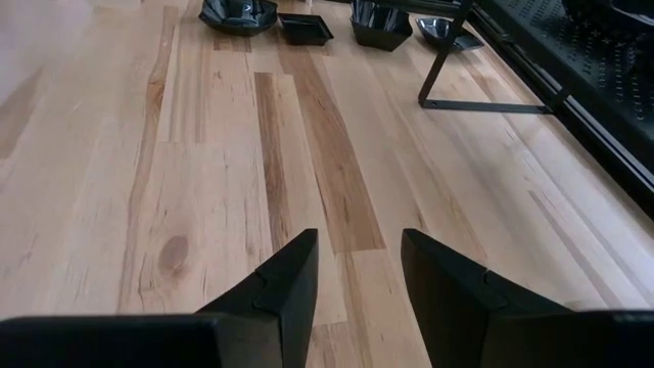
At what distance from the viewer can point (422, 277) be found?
0.287 feet

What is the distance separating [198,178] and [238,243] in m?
0.07

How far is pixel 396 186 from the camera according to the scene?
310 mm

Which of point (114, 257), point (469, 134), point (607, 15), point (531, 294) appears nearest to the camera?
point (531, 294)

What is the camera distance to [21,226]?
0.698 feet

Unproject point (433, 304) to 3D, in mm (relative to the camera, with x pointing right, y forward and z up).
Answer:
(24, 82, -28)

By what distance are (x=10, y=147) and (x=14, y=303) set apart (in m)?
0.13

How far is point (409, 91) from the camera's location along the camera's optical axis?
0.42 m

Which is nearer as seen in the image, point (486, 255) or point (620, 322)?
point (620, 322)

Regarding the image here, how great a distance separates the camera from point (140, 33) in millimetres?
373

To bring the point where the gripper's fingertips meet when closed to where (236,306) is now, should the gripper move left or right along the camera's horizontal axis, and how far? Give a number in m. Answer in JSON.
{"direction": "left", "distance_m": 0.029}

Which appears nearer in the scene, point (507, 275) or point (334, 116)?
point (507, 275)

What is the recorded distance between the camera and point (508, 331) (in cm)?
5.3

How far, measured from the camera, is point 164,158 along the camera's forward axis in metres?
0.27

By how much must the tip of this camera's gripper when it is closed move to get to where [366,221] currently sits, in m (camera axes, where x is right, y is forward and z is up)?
(0.014, 0.168, -0.009)

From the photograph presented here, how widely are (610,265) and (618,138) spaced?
0.561ft

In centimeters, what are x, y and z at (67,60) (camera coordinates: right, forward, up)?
(-25.9, 31.9, 12.3)

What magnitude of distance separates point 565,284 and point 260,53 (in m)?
0.39

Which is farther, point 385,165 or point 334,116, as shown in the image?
point 334,116

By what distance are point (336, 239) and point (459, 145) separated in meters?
0.20

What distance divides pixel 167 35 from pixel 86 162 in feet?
0.66

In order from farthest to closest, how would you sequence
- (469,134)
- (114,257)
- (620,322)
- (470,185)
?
1. (469,134)
2. (470,185)
3. (114,257)
4. (620,322)

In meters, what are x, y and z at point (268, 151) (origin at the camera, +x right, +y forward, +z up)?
(-0.061, 0.302, 0.033)

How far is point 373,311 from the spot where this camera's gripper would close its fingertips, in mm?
138

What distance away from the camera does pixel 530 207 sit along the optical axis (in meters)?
0.33

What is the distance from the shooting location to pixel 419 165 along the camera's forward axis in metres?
0.34

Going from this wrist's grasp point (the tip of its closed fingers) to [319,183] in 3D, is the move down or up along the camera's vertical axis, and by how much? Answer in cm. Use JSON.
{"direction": "up", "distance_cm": 2.3}
